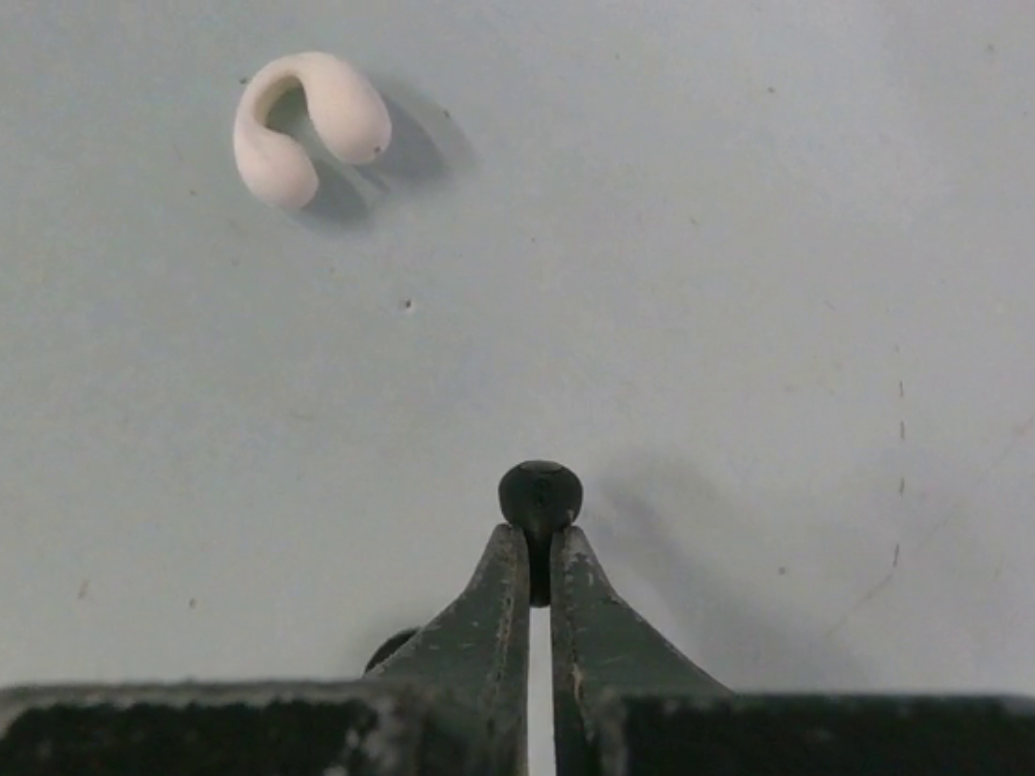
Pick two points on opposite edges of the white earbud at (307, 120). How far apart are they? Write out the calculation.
Actual size ≈ 2.7 cm
Opposite edges: (237, 168), (367, 81)
Size in the image = √((367 − 237)² + (168 − 81)²) = 156 px
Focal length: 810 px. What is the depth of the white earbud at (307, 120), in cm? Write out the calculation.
Distance from the camera = focal length × actual size / size in the image = 810 × 2.7 / 156 = 14.0 cm
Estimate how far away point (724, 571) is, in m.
0.20
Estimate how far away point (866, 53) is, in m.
0.17
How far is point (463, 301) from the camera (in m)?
0.16
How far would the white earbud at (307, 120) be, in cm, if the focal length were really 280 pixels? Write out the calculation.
Distance from the camera = focal length × actual size / size in the image = 280 × 2.7 / 156 = 4.8 cm
